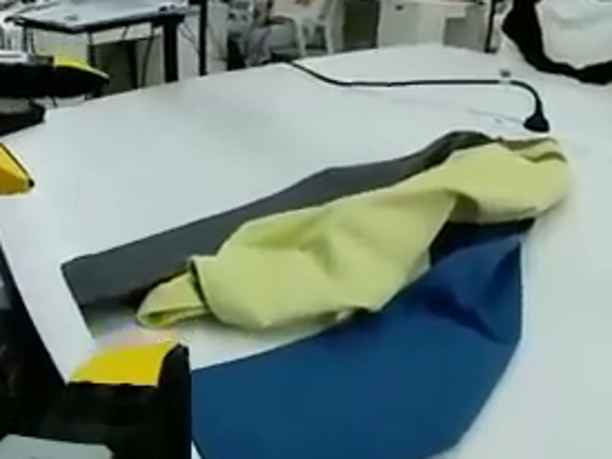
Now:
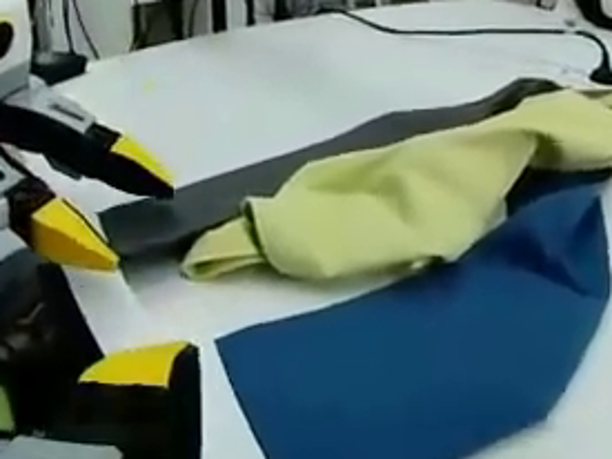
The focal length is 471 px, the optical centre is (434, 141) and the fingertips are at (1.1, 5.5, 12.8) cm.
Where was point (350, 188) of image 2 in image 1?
[284, 245]
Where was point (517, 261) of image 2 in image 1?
[435, 310]
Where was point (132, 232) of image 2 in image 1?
[91, 284]
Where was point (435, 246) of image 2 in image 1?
[358, 298]
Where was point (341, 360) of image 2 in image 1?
[276, 398]
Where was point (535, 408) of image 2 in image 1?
[444, 441]
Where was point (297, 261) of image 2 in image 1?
[236, 312]
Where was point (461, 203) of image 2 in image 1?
[382, 259]
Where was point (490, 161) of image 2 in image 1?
[411, 219]
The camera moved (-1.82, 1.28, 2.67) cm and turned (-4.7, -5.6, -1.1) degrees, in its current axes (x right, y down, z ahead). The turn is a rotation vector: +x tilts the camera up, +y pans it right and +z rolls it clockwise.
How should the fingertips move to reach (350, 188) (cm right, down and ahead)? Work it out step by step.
Same point in image 1: (284, 245)
Lens distortion: too large to triangulate
Depth ≈ 25.8 cm
Right of the camera = (x - centre x) × depth / focal length = (350 - 434) × 25.8 / 471 = -4.6 cm
Down from the camera = (y - centre y) × depth / focal length = (188 - 141) × 25.8 / 471 = 2.6 cm
From the fingertips = (right, down, depth) - fingertips = (-4.6, 2.6, 25.8) - (1.1, 5.5, 12.8) = (-5.7, -2.9, 13.0) cm
Between the fingers? no
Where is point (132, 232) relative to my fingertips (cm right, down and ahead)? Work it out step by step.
Same point in image 1: (91, 284)
Lens distortion: too large to triangulate
Depth ≈ 22.6 cm
Right of the camera ≈ -17.3 cm
Down from the camera ≈ 5.2 cm
From the fingertips = (right, down, depth) - fingertips = (-17.3, 5.2, 22.6) - (1.1, 5.5, 12.8) = (-18.4, -0.3, 9.8) cm
Between the fingers? no
